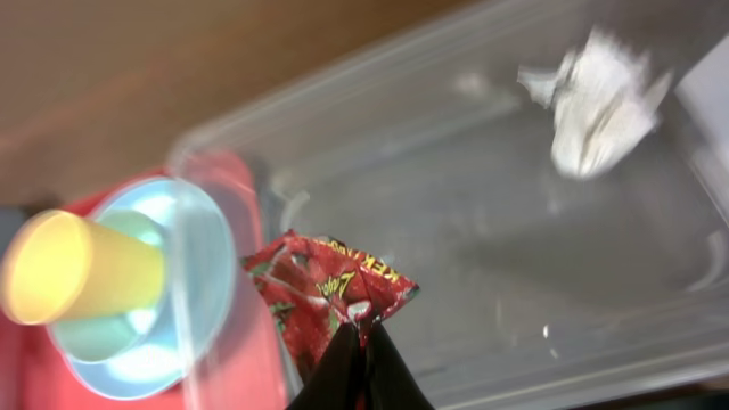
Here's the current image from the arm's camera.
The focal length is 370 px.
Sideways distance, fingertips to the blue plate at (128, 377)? 0.192 m to the left, approximately.
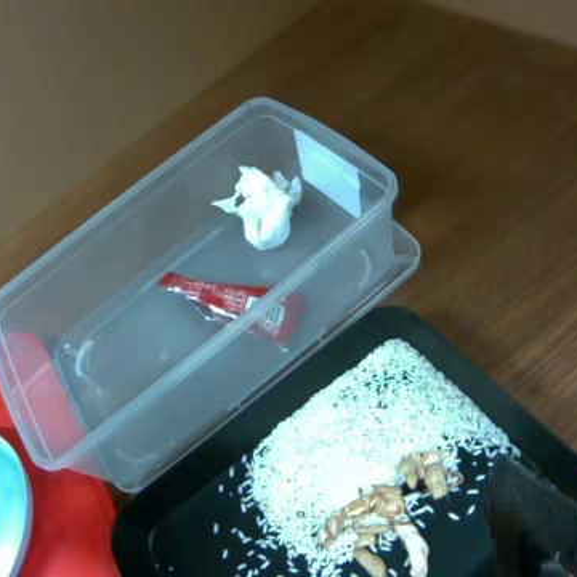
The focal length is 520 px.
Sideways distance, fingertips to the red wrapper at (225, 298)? 0.011 m to the left, approximately.
